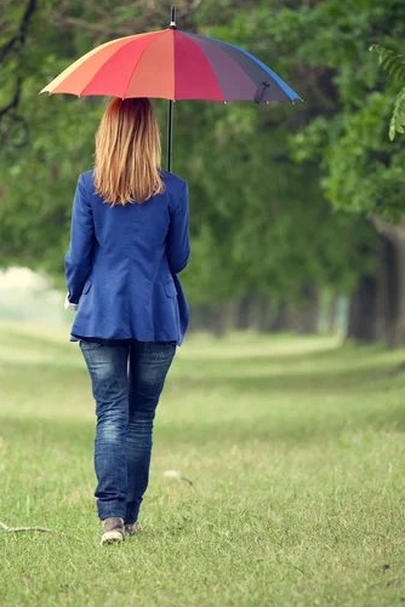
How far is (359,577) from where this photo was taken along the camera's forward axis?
34.2 ft

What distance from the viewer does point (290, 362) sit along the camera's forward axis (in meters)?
64.4

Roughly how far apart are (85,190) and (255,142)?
1208 inches

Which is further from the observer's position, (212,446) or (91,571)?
(212,446)

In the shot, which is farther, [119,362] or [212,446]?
[212,446]

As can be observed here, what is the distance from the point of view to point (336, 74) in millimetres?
38448

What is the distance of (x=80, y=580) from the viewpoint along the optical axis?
1079cm

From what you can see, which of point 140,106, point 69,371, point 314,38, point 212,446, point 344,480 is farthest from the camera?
point 69,371

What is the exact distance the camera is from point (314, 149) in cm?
3418

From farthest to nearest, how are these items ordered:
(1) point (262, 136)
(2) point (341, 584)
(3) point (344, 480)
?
(1) point (262, 136) → (3) point (344, 480) → (2) point (341, 584)

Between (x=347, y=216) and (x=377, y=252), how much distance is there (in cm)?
1390

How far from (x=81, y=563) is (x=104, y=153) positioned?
7.06ft

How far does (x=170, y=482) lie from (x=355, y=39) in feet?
41.2

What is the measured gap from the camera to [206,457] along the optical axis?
2212cm

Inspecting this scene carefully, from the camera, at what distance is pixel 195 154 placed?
41360 mm

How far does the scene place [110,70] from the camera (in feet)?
42.5

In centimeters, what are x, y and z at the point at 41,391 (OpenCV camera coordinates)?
(-293, 161, 4276)

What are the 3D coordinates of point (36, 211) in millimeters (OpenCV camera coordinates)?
(-3243, -1805, 45926)

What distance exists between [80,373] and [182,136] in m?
15.8

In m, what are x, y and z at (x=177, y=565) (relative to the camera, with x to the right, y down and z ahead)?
(-0.12, 1.27, 11.37)

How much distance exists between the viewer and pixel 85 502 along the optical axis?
15773 mm

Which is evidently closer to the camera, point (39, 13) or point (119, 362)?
point (119, 362)

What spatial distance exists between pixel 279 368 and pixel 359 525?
150 feet
